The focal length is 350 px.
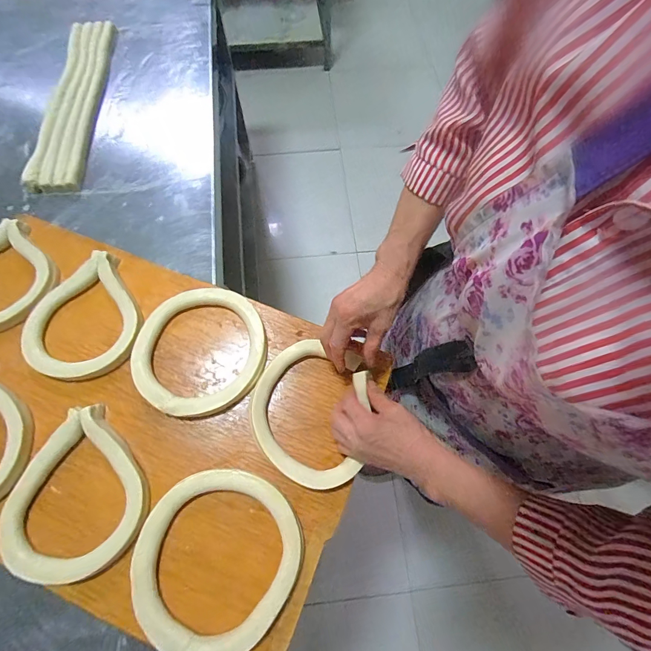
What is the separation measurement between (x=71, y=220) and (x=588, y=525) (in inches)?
29.63

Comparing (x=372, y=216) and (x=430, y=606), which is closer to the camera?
(x=430, y=606)

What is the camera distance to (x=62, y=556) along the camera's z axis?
382mm

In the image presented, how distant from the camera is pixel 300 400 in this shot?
463mm

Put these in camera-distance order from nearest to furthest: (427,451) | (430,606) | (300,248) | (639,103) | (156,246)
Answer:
(639,103) → (427,451) → (156,246) → (430,606) → (300,248)

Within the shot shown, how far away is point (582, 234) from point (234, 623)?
1.517 ft

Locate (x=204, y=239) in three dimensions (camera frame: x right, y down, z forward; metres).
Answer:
(-0.195, -0.139, 0.559)

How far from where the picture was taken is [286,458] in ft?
1.417

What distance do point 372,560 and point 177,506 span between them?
99.3 centimetres

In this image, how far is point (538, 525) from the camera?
278 mm

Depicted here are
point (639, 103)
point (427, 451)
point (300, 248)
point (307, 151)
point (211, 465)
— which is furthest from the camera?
point (307, 151)

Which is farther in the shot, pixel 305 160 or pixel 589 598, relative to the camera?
pixel 305 160

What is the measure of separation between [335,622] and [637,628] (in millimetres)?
1055

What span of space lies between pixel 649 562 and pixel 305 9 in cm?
273.1

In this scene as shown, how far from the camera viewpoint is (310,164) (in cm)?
173.7

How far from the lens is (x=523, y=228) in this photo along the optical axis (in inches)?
7.74

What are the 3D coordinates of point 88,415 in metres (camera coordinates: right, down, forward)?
(-0.295, 0.112, 0.429)

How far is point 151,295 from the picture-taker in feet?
1.676

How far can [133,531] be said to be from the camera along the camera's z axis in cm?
38.8

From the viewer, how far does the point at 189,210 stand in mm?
582

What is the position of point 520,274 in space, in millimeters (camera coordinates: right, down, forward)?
(110, -29, 195)

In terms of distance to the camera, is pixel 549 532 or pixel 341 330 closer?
pixel 549 532

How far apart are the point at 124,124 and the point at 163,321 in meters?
0.516
